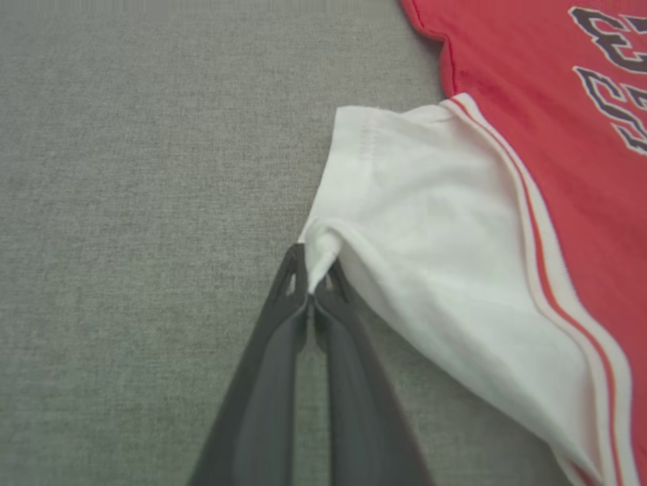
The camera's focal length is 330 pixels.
Input: Let me know whether the garment at (x=608, y=271) is farther from the camera than 23 centimetres.
Output: Nope
Input: Looking at this photo, what's the depth of the point at (x=616, y=261)?
Output: The point at (x=616, y=261) appears at a camera distance of 13.9 centimetres.
Input: does the camera sit more than 27 centimetres from the point at (x=466, y=319)
Output: Nope
Input: Identify whichever of the point at (x=602, y=67) and the point at (x=6, y=73) lies farther from the camera.
Output: Between the point at (x=6, y=73) and the point at (x=602, y=67), the one that lies farther from the camera is the point at (x=602, y=67).
